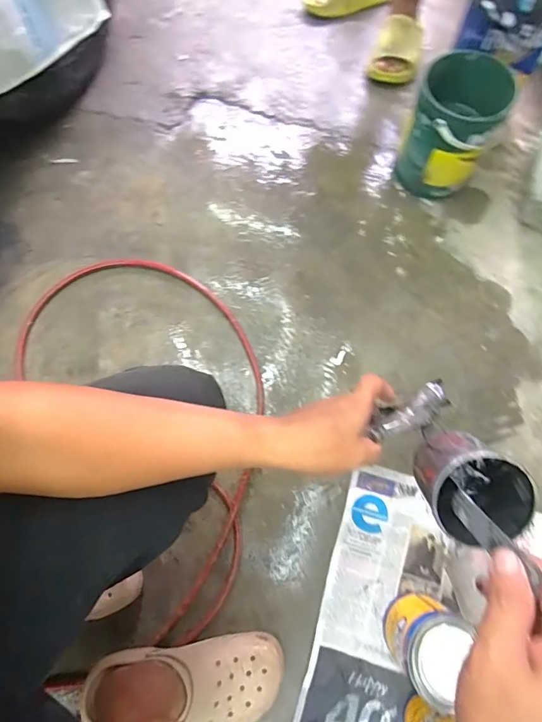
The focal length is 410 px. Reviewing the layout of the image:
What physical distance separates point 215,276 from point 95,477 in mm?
589

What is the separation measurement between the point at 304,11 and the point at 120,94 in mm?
538

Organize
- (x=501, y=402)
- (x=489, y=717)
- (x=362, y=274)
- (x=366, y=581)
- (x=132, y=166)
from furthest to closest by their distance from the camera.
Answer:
(x=132, y=166)
(x=362, y=274)
(x=501, y=402)
(x=366, y=581)
(x=489, y=717)

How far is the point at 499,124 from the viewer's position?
74.3 cm

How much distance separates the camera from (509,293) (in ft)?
2.722

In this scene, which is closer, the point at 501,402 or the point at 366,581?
the point at 366,581

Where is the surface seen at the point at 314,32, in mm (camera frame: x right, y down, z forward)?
(114, -866, 1092)

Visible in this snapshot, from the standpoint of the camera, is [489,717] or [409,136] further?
[409,136]

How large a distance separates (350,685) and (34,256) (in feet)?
3.209

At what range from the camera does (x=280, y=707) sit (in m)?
0.623

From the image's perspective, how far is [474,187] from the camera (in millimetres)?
906

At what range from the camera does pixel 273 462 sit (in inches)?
14.44

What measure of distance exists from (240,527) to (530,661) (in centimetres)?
52.5

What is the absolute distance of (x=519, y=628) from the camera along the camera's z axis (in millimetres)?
231

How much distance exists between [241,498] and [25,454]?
0.436m

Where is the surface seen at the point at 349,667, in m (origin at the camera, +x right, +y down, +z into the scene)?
(0.119, 0.466, 0.630)

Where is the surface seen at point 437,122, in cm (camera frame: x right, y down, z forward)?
(29.5, -42.3, 73.4)

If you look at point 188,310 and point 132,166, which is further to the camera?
point 132,166

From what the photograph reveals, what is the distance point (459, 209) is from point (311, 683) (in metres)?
0.913

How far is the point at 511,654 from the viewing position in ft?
0.732

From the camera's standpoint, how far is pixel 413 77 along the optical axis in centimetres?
99.1

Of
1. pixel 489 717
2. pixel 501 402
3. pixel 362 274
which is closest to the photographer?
pixel 489 717

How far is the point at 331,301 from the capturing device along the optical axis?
0.820 metres
